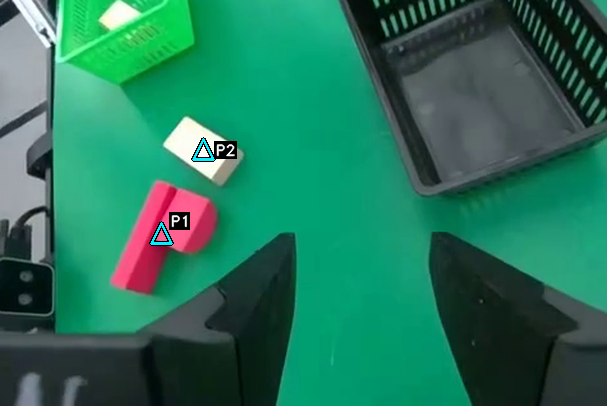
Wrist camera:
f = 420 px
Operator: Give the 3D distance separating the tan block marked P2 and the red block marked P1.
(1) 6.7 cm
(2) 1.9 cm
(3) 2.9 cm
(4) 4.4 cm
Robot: 1
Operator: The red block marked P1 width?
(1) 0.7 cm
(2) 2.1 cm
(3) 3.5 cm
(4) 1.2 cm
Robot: 3
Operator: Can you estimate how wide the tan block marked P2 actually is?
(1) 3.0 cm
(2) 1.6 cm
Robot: 1
